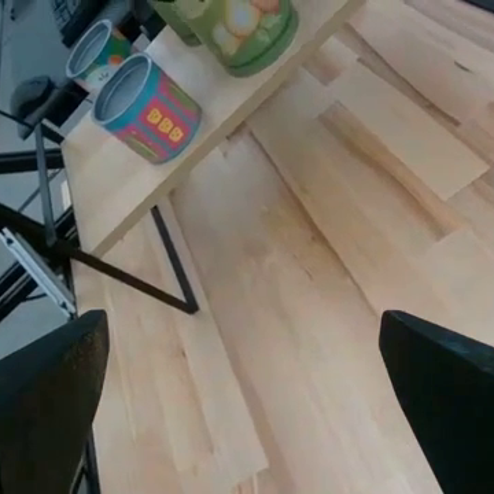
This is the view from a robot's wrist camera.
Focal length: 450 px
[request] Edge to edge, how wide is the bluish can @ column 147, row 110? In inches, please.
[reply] Something like 3.1 inches.
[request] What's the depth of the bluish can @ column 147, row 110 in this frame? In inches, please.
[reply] The camera is 12.7 inches from the bluish can @ column 147, row 110.
